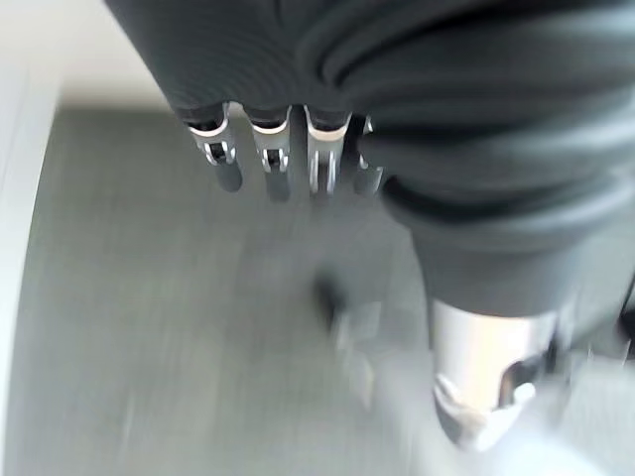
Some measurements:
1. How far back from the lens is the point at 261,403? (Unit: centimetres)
Roughly 79.0 centimetres.
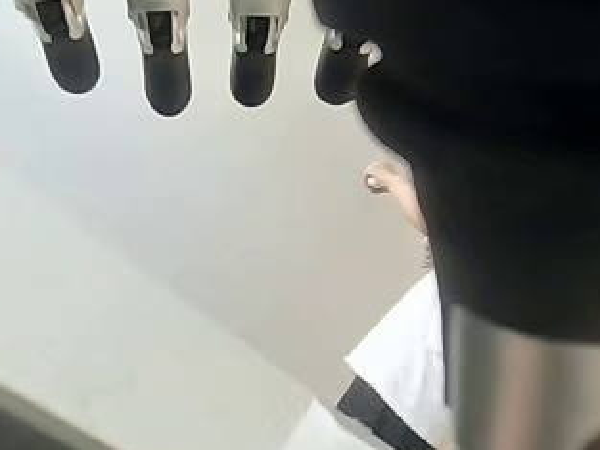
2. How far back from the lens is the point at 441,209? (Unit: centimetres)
Roughly 6.2 centimetres.
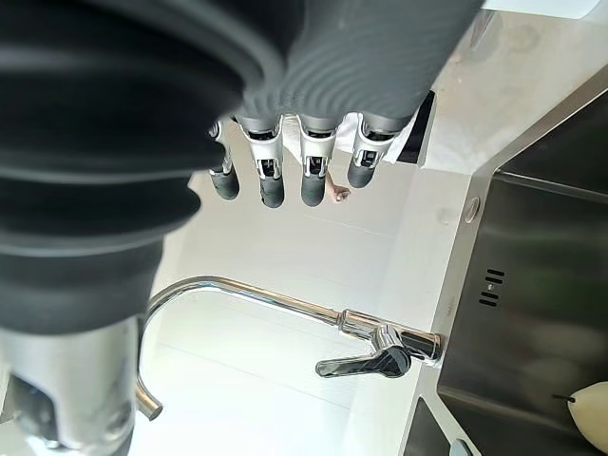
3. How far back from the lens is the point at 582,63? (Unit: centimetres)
Roughly 27.0 centimetres.
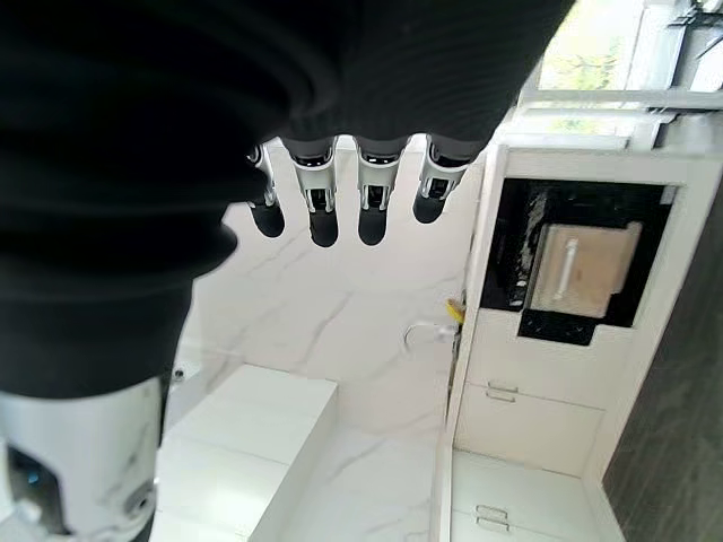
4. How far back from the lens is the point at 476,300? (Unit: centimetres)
Roughly 152.9 centimetres.
